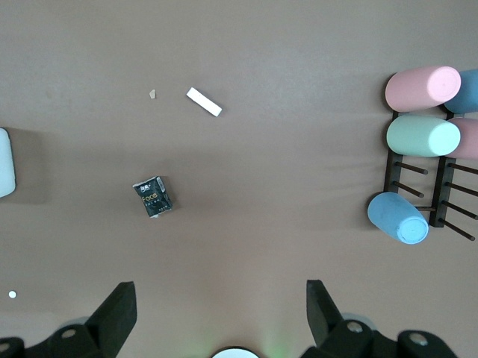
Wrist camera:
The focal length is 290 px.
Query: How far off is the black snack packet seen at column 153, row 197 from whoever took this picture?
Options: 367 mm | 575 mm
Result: 575 mm
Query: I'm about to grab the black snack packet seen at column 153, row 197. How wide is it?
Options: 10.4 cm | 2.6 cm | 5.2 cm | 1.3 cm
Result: 5.2 cm
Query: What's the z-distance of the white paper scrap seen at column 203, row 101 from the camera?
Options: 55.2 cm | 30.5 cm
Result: 55.2 cm
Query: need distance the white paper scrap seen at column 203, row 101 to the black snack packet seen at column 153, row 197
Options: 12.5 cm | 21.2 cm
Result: 21.2 cm
